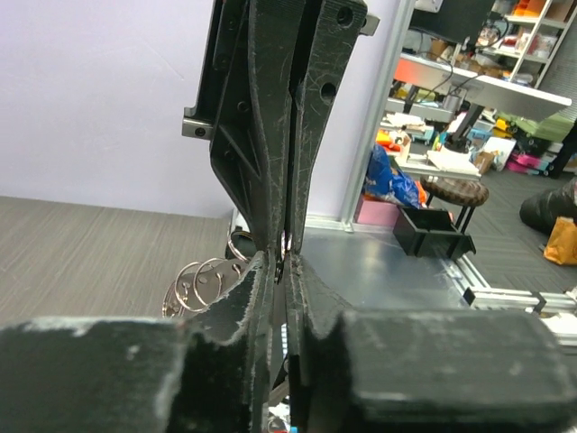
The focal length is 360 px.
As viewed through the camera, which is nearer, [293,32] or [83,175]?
[293,32]

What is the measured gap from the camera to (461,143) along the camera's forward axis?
51.99 inches

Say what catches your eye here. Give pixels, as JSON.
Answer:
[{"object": "keyring", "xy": [201, 284]}]

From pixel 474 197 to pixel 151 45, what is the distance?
148.1cm

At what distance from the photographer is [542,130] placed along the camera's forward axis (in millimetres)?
4174

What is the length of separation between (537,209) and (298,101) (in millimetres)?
3511

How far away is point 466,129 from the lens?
1294 millimetres

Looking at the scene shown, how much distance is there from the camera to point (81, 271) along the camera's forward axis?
2.099 feet

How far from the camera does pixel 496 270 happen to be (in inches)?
93.29

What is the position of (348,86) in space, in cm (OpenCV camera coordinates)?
(12.8, -28.6, 76.5)

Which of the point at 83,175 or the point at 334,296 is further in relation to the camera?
the point at 83,175

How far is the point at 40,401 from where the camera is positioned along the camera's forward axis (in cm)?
3.0

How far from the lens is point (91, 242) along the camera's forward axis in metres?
0.716

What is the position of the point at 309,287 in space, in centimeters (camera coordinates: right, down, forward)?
(0.6, 2.0, 10.2)

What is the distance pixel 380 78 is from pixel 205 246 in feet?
1.702

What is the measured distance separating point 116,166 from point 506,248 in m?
2.769

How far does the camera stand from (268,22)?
144 millimetres

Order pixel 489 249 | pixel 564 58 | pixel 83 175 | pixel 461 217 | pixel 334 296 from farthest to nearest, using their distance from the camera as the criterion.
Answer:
1. pixel 564 58
2. pixel 489 249
3. pixel 461 217
4. pixel 83 175
5. pixel 334 296
